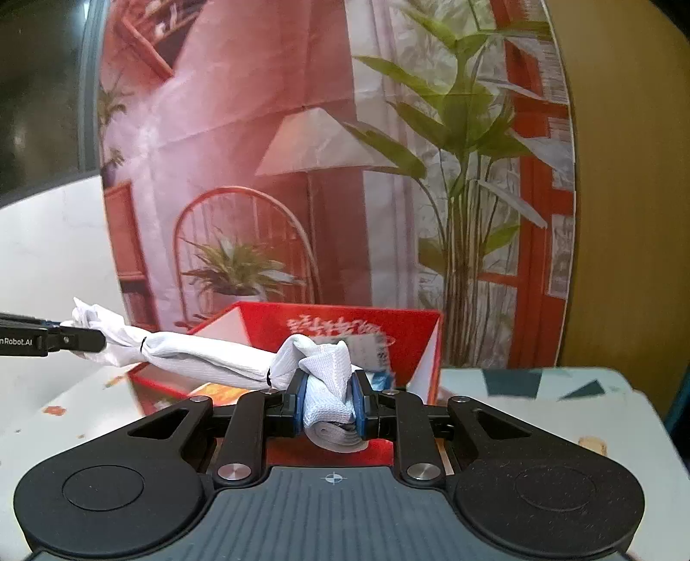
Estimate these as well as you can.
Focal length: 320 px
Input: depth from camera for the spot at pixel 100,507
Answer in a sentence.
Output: The spot at pixel 100,507 is at a depth of 0.037 meters.
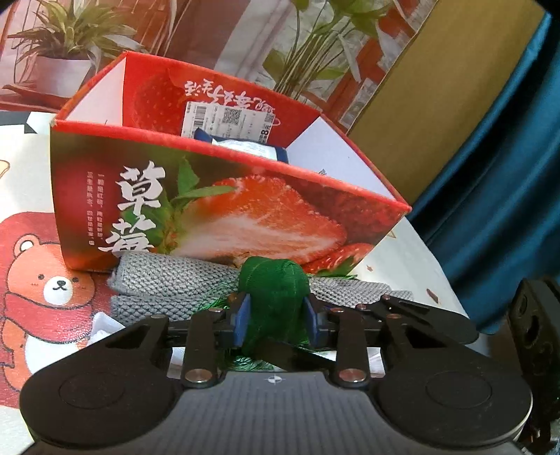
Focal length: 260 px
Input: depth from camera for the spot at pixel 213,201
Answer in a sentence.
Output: The spot at pixel 213,201 is at a depth of 0.160 meters.
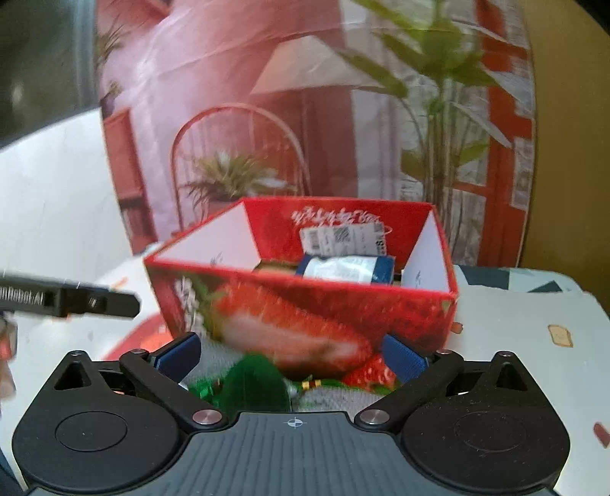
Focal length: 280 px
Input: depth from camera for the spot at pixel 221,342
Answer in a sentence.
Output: The spot at pixel 221,342 is at a depth of 0.290 meters.
